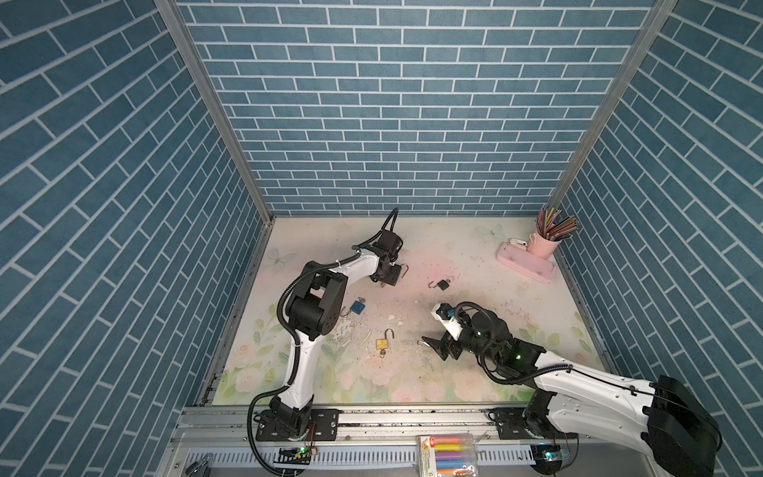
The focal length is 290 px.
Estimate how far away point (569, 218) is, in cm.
100.1
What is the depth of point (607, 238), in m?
0.918
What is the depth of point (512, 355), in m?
0.624
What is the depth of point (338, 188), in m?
1.163
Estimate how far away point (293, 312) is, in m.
0.582
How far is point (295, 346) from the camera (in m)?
0.587
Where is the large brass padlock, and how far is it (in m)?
(381, 344), 0.886 m
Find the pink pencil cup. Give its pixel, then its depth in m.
(545, 249), 1.058 m
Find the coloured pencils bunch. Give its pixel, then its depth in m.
(550, 223), 1.060 m
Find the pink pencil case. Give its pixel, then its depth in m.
(519, 259), 1.076 m
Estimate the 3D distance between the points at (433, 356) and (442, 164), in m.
0.665
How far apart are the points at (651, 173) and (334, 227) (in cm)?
102.9
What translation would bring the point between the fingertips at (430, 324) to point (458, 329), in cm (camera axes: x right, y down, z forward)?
5.6, -1.4, -9.3
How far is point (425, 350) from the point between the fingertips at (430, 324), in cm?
12.4
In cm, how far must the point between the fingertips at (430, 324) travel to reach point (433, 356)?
13.1
